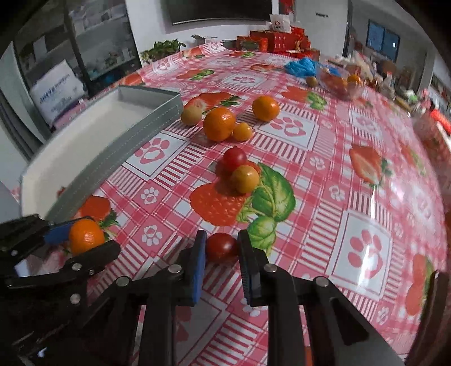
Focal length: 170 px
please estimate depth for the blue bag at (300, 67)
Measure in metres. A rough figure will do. around 0.31 metres
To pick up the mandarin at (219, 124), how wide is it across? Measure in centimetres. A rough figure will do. around 4 centimetres
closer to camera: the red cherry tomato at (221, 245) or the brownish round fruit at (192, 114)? the red cherry tomato
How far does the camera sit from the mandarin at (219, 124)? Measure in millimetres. around 167 millimetres
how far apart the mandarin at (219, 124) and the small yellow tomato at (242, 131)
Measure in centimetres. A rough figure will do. around 3 centimetres
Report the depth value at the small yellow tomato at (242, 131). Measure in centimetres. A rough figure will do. around 18 centimetres
